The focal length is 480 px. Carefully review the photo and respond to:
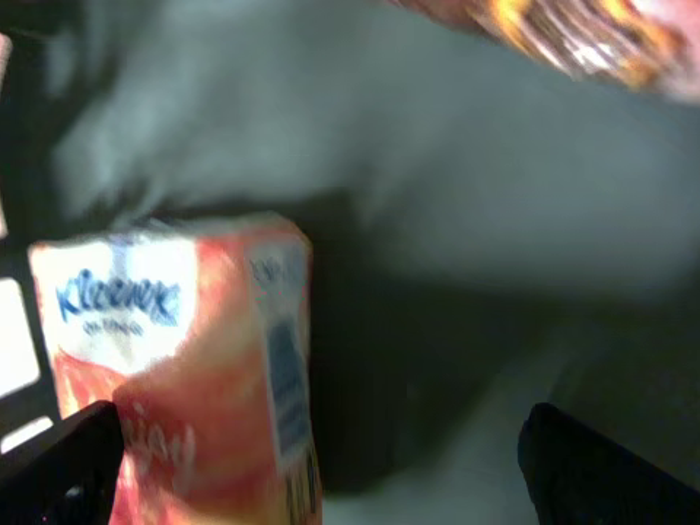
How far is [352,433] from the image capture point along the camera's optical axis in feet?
0.394

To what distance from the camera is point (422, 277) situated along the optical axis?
11.0cm

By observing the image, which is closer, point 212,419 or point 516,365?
point 212,419

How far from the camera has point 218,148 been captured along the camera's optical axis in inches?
4.59

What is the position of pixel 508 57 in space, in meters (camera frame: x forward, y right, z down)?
(0.098, 0.032, -0.041)

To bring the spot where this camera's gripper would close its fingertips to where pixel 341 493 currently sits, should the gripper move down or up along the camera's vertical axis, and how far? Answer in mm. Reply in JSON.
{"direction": "down", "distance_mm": 27}

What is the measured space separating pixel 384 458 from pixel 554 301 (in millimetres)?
56

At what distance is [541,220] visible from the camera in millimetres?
102

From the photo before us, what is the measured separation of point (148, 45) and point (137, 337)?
75 mm

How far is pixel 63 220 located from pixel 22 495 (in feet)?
0.282

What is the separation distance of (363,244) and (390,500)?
6.6cm

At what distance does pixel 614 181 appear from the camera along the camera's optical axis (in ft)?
0.320

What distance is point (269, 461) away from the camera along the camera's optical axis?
3.61 inches

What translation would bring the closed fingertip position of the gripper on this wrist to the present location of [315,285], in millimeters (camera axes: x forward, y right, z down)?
(21, -1, -28)

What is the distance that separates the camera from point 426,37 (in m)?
0.101

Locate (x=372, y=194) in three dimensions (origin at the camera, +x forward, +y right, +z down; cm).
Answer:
(10.9, 0.5, -1.5)

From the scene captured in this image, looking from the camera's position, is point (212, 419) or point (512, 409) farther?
point (512, 409)

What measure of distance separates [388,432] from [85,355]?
0.072m

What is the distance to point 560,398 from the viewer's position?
0.351 ft

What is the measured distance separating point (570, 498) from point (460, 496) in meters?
0.040

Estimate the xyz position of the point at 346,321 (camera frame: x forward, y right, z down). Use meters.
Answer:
(0.116, -0.001, 0.014)

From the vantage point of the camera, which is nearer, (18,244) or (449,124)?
(449,124)

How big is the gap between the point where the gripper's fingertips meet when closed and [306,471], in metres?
0.015

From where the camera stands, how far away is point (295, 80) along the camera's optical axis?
0.359 feet

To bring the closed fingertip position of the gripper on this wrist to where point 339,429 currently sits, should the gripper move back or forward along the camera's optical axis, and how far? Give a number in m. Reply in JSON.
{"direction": "forward", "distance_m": 0.026}
